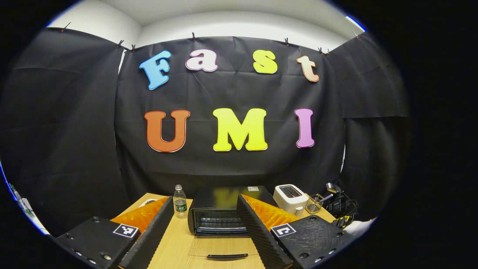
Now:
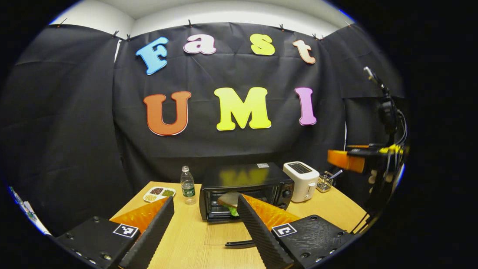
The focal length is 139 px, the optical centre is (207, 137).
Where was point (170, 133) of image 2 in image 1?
[169, 150]
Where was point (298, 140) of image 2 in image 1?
[294, 162]
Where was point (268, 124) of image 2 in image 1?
[264, 147]
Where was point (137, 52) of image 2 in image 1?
[141, 65]
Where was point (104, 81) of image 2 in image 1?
[107, 93]
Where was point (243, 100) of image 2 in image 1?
[241, 122]
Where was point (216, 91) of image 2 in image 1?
[214, 112]
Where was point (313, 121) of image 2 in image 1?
[311, 143]
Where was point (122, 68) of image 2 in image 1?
[126, 80]
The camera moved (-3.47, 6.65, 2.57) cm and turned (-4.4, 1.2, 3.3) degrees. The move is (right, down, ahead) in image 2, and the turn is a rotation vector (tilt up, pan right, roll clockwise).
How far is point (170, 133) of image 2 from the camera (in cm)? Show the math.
Same point in image 1: (169, 150)
Lens distortion: small
Corrected for the turn = (169, 150) rotated by (4.4, -1.2, -3.3) degrees = (167, 142)
Shift in y = 142 − 133 = 9 px, too small to triangulate
Estimated depth ≈ 79.2 cm
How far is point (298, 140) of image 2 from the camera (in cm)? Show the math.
Same point in image 1: (294, 162)
Lens distortion: too large to triangulate
Estimated depth ≈ 75.8 cm
